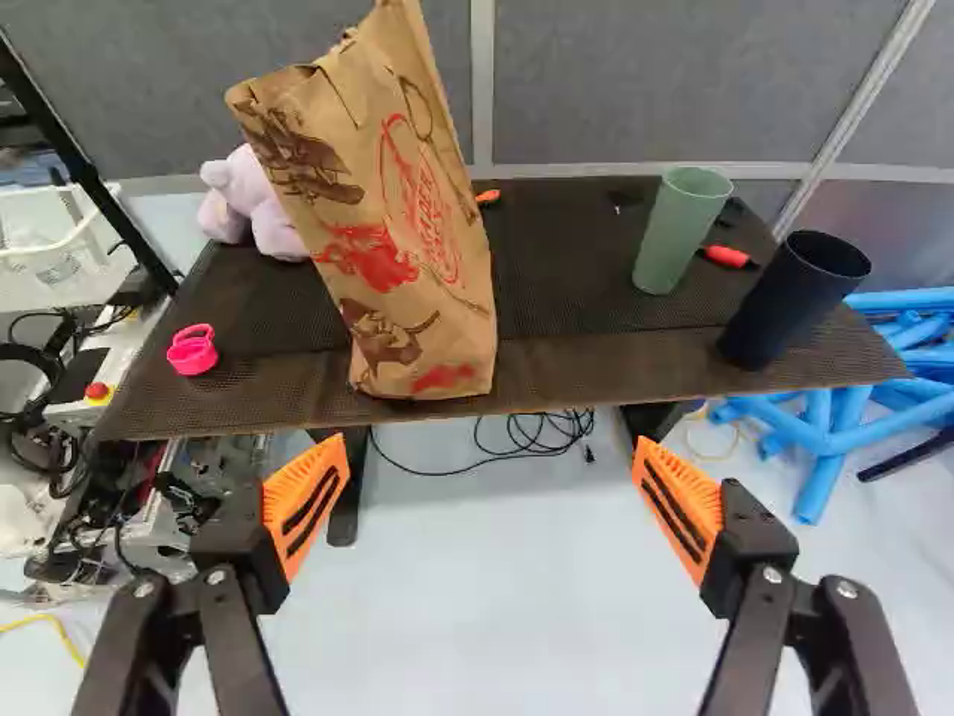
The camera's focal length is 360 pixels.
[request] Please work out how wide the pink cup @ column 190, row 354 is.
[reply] 6 centimetres
